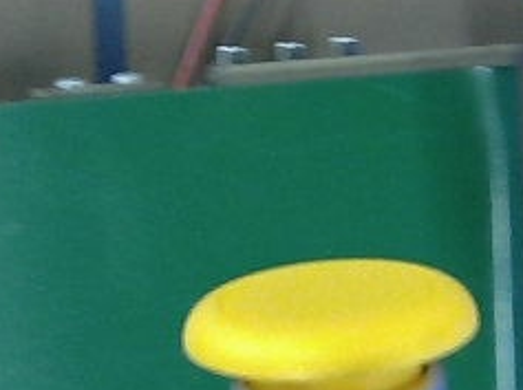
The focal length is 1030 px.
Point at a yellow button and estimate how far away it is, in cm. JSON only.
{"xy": [321, 336], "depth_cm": 14.4}
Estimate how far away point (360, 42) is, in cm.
32.9
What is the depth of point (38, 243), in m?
0.261
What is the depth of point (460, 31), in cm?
33.0
